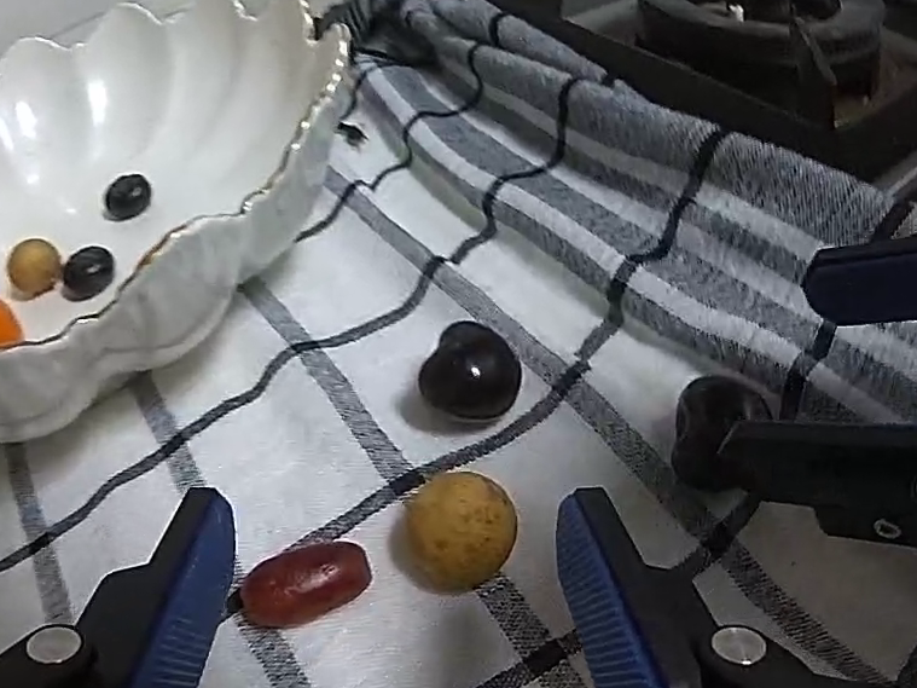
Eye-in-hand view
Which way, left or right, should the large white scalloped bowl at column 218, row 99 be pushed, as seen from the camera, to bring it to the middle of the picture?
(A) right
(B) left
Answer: (A) right
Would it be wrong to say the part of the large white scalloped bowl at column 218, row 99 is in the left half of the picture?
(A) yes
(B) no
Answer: (B) no
